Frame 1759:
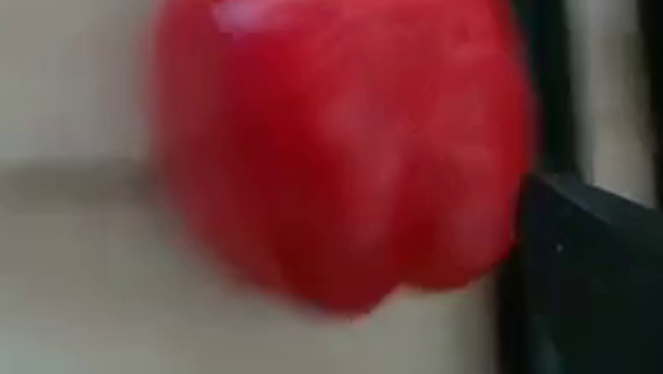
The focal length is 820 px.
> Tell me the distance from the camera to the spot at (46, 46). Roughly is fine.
198 millimeters
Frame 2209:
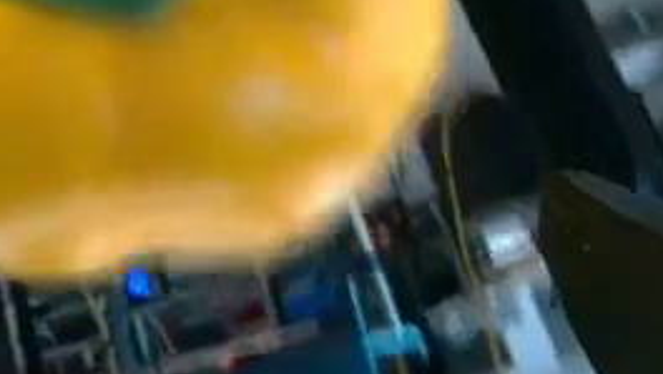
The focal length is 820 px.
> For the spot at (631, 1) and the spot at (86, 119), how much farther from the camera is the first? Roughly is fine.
2758 millimeters
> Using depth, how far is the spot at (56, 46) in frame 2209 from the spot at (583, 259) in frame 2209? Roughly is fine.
68 millimeters
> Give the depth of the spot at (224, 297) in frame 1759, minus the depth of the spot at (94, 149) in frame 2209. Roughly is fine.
131 millimeters
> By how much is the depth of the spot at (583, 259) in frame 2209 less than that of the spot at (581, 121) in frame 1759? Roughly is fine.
128 millimeters
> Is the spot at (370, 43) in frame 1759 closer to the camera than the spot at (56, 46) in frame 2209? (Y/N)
N
